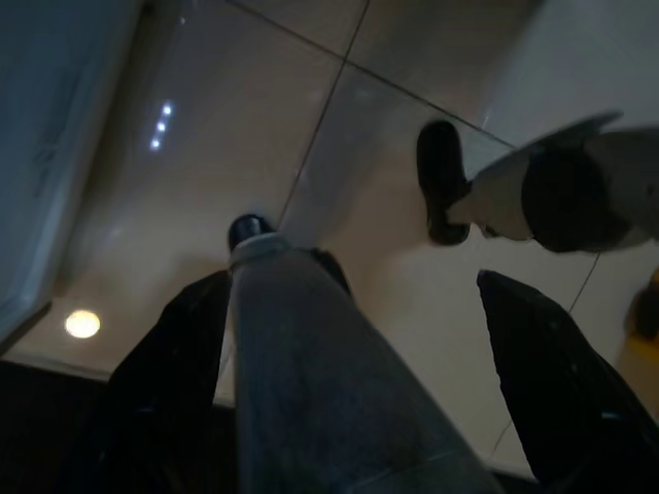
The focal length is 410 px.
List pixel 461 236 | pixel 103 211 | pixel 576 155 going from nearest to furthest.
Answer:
pixel 576 155 → pixel 103 211 → pixel 461 236

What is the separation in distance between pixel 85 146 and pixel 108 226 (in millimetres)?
128

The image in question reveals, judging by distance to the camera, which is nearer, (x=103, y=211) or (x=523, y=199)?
(x=523, y=199)

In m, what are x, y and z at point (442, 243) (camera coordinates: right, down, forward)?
(0.176, -0.006, 0.647)

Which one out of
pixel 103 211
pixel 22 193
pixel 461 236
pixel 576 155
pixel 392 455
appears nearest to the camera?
pixel 392 455

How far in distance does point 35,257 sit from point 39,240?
0.87 inches

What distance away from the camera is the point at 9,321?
43.8 cm

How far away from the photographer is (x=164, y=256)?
587mm

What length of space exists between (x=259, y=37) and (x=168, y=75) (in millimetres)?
130

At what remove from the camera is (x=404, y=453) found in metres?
0.10

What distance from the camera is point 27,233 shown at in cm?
42.9

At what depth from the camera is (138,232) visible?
1.865 feet

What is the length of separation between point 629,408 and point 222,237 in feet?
1.88

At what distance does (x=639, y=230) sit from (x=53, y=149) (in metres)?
0.51

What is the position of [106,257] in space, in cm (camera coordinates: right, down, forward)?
(-31.1, 1.5, 56.8)

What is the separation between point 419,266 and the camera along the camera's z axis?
67.1 cm

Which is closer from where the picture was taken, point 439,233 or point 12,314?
point 12,314

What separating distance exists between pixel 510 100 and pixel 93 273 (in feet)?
2.18

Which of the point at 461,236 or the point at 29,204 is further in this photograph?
the point at 461,236

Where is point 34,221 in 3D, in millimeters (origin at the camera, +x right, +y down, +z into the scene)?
(-315, -27, 432)

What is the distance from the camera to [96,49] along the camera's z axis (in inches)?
16.34

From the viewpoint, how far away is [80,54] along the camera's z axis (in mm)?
394

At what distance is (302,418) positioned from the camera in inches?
4.58
